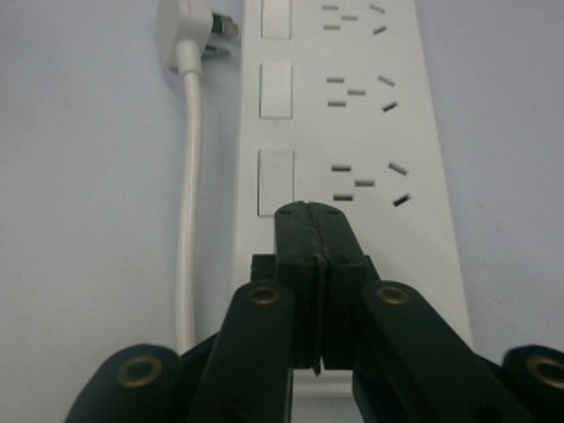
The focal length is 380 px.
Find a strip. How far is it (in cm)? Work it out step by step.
Pixel: (358, 133)
Edge pixels: (237, 171), (443, 171)
Size in pixels = 443 - 237 = 206 px
Actual size ~ 8.4 cm
Distance = focal length * actual size / size in pixels = 380 * 8.4 / 206 = 15.5 cm
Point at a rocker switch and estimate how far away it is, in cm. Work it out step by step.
Pixel: (275, 182)
Edge pixels: (258, 182), (293, 182)
Size in pixels = 293 - 258 = 35 px
Actual size ~ 1.4 cm
Distance = focal length * actual size / size in pixels = 380 * 1.4 / 35 = 15.2 cm
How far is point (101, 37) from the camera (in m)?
0.209
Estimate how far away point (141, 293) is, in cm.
16.0
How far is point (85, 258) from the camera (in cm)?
16.5
